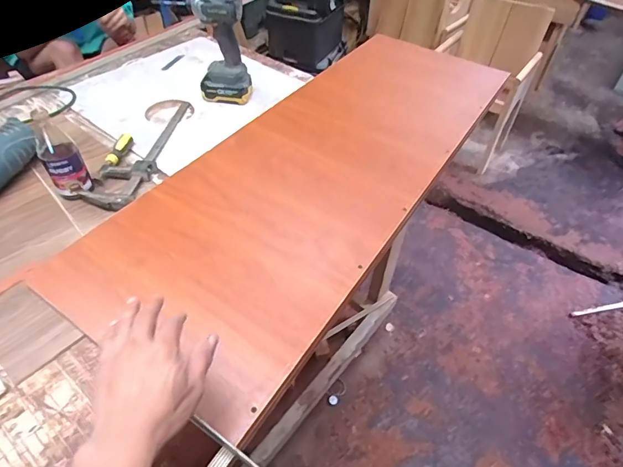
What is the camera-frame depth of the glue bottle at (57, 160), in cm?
72.0
